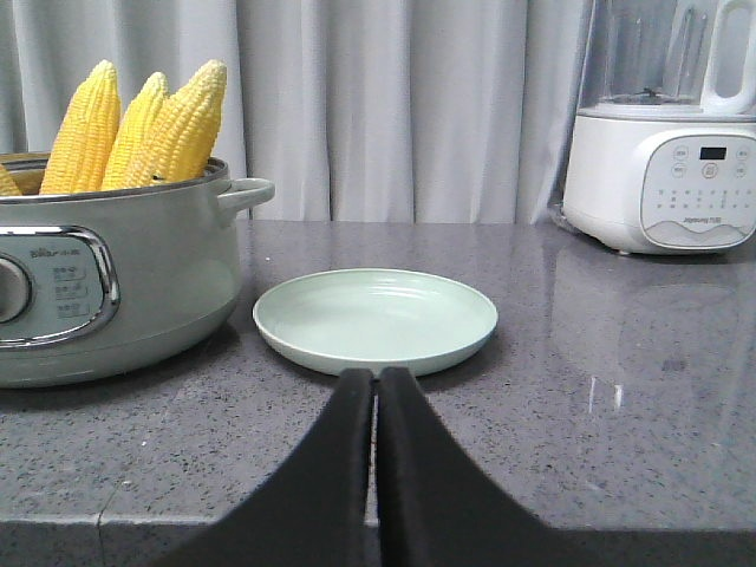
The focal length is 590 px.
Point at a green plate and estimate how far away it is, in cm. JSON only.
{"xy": [376, 317], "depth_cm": 50.4}
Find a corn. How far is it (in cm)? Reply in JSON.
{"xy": [83, 129], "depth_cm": 49.8}
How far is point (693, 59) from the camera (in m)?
0.69
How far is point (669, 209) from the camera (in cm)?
66.8
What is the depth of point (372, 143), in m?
0.86
